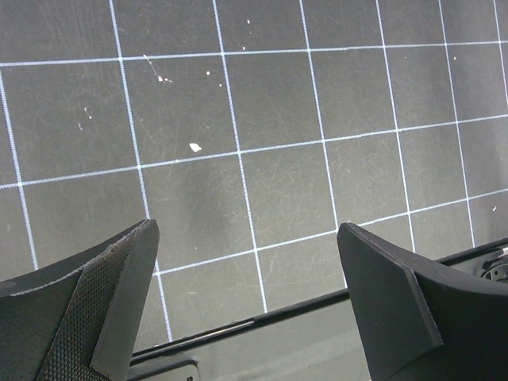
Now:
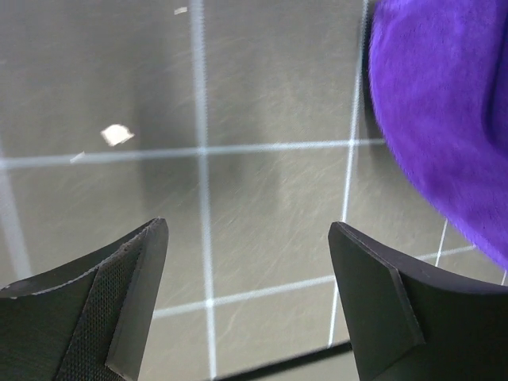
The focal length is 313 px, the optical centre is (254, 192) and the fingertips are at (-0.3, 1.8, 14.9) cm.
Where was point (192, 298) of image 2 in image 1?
[243, 247]
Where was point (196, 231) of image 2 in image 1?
[241, 201]
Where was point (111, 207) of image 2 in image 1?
[193, 188]
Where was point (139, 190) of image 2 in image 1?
[207, 177]
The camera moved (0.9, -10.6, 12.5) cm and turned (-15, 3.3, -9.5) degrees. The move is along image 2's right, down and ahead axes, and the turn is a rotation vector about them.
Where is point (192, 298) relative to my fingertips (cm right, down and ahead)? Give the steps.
Same point in image 1: (243, 247)
Lens distortion: small
Without the rotation = (243, 247) rotated by (15, -3.3, 9.5) degrees = (223, 161)
Parallax in y = 161 - 298 = -137 px
Pixels from centre = 161 - 192 = -31 px
Depth = (focal length * move down - pixels from centre * move ahead) / parallax = (313 * (-10.6) - (-31) * 12.5) / (-137) = (-3317.8 - (-387.5)) / (-137) = -2930.3 / (-137) = 21.4 cm
Right of the camera = (x - centre x) * depth / focal length = (192 - 254) * 21.4 / 313 = -4.2 cm
Down from the camera = (y - centre y) * depth / focal length = (298 - 192) * 21.4 / 313 = 7.2 cm
From the fingertips = (right, down, depth) - fingertips = (-4.2, 7.2, 21.4) - (-0.3, 1.8, 14.9) = (-3.9, 5.4, 6.5) cm
Would the fingertips close on that exact spot? no
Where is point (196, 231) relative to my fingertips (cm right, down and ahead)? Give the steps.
Same point in image 1: (241, 201)
Lens distortion: small
Without the rotation = (241, 201) rotated by (15, -3.3, 9.5) degrees = (228, 114)
Parallax in y = 114 - 231 = -117 px
Pixels from centre = 114 - 192 = -78 px
Depth = (focal length * move down - pixels from centre * move ahead) / parallax = (313 * (-10.6) - (-78) * 12.5) / (-117) = (-3317.8 - (-975)) / (-117) = -2342.8 / (-117) = 20.0 cm
Right of the camera = (x - centre x) * depth / focal length = (196 - 254) * 20.0 / 313 = -3.7 cm
Down from the camera = (y - centre y) * depth / focal length = (231 - 192) * 20.0 / 313 = 2.5 cm
From the fingertips = (right, down, depth) - fingertips = (-3.7, 2.5, 20.0) - (-0.3, 1.8, 14.9) = (-3.4, 0.7, 5.1) cm
Would the fingertips close on that exact spot? no
